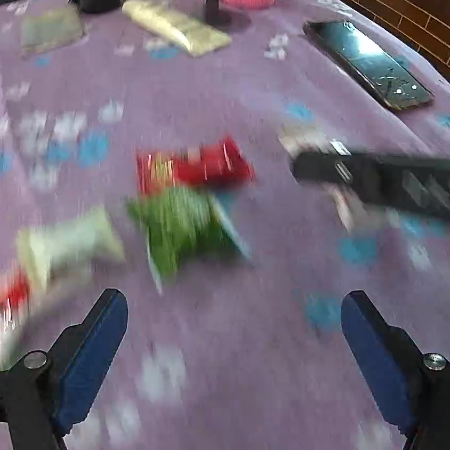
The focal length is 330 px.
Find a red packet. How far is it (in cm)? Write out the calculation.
Position in the image: (219, 165)
Edge pixels: (137, 173), (244, 159)
Size in the image = √((244 − 137)² + (173 − 159)²) = 108 px
Actual size ≈ 6.8 cm
Depth = focal length × actual size / size in the image = 330 × 6.8 / 108 = 20.8 cm
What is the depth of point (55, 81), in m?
0.262
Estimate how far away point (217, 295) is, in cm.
16.7
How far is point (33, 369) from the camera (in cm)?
6.3
